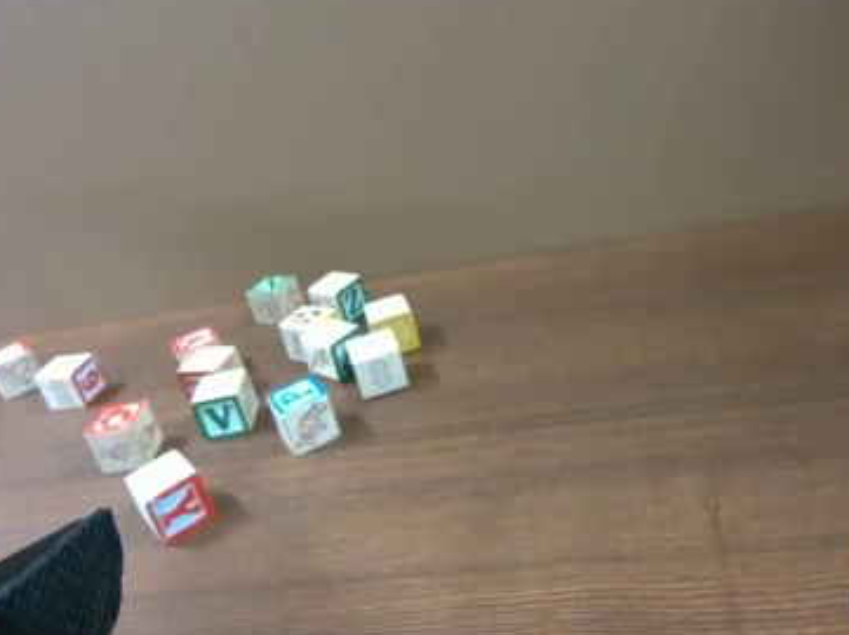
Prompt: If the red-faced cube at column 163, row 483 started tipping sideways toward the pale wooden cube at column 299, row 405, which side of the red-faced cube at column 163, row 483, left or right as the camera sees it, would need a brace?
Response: right

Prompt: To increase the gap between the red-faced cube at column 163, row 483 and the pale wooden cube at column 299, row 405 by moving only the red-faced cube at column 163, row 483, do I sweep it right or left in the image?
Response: left

